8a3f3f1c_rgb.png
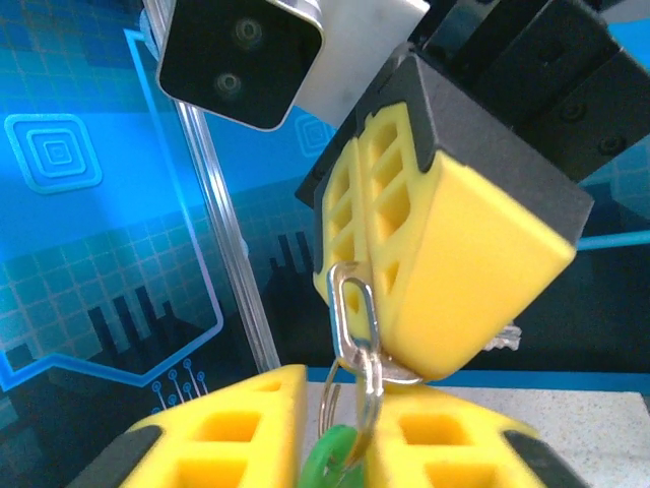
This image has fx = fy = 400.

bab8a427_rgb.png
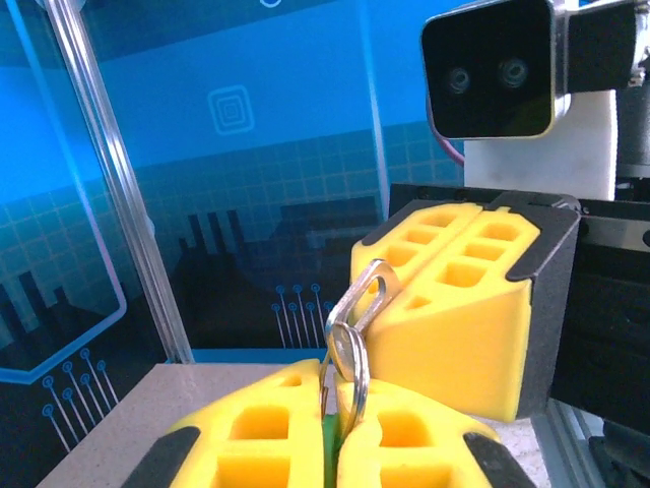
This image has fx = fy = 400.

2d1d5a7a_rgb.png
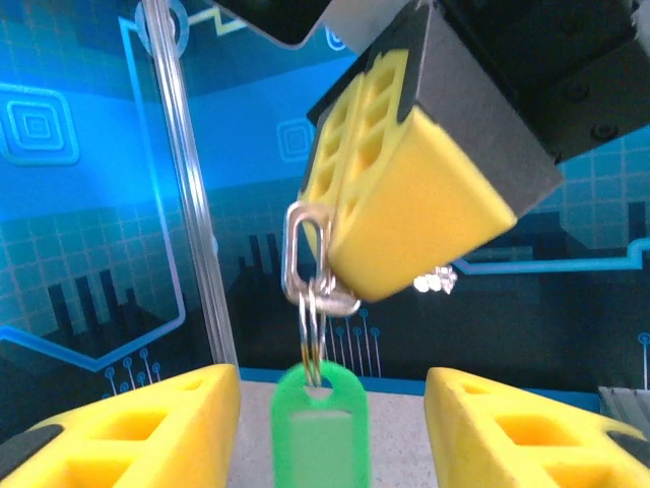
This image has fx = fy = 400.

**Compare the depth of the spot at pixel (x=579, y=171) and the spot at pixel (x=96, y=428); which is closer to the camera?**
The spot at pixel (x=96, y=428).

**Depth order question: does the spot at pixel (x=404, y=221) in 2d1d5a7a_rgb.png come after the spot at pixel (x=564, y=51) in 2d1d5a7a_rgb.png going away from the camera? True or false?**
False.

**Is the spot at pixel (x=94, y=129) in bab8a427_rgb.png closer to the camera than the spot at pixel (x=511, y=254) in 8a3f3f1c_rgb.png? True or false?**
False.

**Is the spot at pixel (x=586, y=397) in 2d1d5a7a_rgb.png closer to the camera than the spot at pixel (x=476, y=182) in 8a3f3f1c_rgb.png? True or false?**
False.

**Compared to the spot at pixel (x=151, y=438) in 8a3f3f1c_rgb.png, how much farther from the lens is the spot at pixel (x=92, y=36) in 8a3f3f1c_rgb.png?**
591 millimeters.

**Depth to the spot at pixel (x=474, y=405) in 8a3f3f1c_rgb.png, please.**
71 millimeters.

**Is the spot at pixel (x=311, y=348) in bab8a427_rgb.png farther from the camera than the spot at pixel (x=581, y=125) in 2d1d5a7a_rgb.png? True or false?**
True.

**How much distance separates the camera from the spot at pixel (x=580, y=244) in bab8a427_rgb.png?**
128 millimeters.

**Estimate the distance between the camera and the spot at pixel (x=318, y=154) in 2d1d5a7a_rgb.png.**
121 millimeters.

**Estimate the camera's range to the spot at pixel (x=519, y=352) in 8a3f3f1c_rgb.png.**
670 millimeters.

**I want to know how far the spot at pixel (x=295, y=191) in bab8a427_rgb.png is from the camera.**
700 millimeters.

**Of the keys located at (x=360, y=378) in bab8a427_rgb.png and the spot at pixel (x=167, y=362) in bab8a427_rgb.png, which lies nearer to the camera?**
The keys located at (x=360, y=378) in bab8a427_rgb.png.

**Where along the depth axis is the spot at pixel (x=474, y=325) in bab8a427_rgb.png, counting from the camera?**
84 millimeters.

